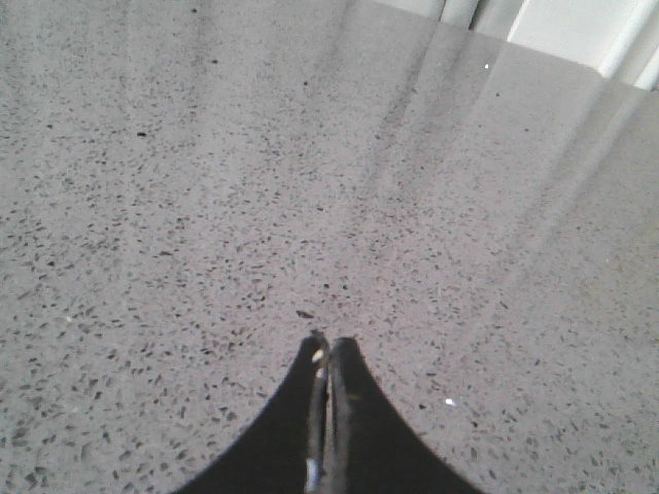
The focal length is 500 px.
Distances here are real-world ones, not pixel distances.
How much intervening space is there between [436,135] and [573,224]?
10.2 centimetres

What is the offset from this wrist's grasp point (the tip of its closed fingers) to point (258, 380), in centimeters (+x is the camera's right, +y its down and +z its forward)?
(-2.4, 1.3, 4.0)

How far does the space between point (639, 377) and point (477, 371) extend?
0.074m

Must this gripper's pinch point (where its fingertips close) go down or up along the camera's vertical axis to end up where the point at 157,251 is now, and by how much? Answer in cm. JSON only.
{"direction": "up", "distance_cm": 2.6}

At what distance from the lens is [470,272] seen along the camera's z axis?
0.228 meters

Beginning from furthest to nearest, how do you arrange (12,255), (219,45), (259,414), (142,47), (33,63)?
(219,45)
(142,47)
(33,63)
(12,255)
(259,414)

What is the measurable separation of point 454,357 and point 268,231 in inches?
3.55

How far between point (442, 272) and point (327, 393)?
0.340 ft

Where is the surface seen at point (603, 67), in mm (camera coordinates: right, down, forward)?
(313, -196, 588)

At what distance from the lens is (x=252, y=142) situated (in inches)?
10.39

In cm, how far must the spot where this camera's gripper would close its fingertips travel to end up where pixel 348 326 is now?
6.7

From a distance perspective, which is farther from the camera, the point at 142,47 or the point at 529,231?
the point at 142,47

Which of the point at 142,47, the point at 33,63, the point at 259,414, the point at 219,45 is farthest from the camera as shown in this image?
the point at 219,45

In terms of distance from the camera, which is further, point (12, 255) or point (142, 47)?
point (142, 47)

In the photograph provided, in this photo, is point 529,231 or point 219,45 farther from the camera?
point 219,45

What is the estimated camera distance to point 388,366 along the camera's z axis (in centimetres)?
17.3

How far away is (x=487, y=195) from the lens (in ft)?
0.951

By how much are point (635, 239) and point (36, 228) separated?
0.304 meters

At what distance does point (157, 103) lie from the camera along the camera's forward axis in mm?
268

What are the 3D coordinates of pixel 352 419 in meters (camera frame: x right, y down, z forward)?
(0.004, 0.035, 0.095)

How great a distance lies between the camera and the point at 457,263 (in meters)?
0.231

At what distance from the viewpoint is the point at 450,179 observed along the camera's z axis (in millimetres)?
292

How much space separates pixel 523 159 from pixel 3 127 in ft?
0.976

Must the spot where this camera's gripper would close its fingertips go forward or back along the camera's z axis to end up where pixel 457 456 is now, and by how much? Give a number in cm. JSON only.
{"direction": "forward", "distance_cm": 3.7}

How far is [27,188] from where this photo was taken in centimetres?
19.4

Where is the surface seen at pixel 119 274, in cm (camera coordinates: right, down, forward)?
(-7.3, 1.3, 17.4)

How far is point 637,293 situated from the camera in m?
0.251
